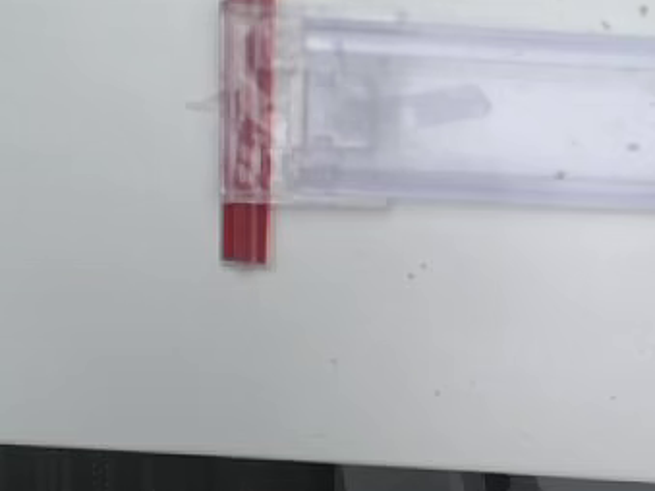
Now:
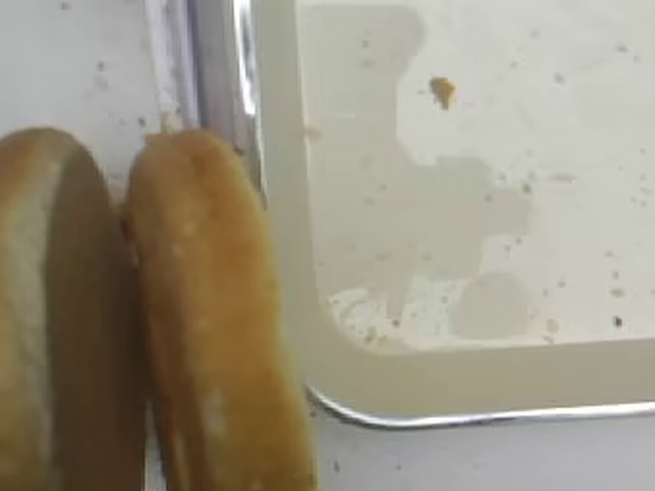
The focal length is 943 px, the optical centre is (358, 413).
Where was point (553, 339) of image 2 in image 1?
out of view
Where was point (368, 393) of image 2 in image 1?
out of view
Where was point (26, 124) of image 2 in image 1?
out of view
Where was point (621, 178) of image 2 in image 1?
out of view
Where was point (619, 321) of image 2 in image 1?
out of view
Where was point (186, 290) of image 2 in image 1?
out of view
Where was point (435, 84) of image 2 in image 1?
out of view
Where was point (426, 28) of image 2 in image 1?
out of view
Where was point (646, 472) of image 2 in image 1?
out of view
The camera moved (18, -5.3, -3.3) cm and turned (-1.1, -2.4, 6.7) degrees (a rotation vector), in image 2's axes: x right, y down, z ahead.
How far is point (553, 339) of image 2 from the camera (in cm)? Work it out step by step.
Match in image 1: out of view, so can't triangulate
Depth by eye ≈ 23.5 cm
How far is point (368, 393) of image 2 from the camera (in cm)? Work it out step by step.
Match in image 1: out of view, so can't triangulate
Depth by eye ≈ 22.3 cm
